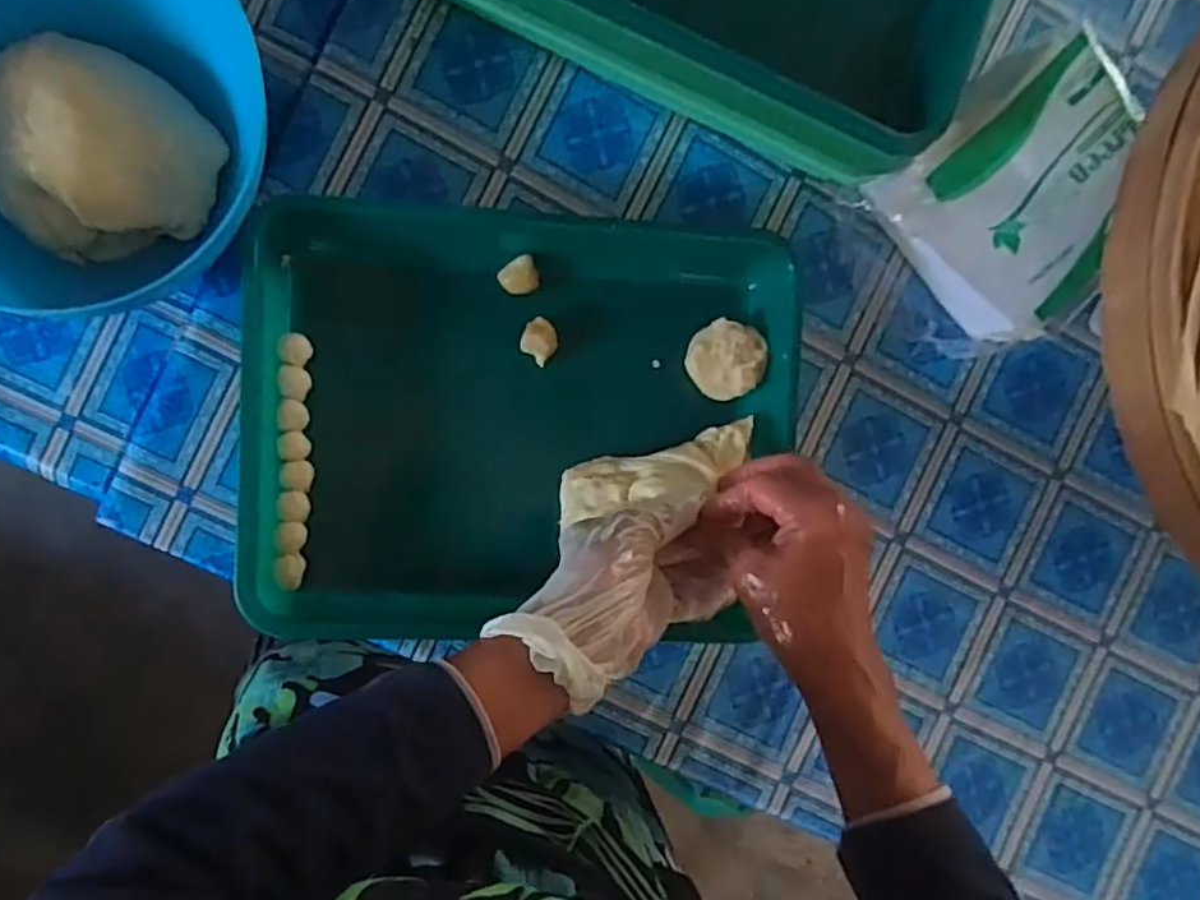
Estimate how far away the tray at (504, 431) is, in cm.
50.0
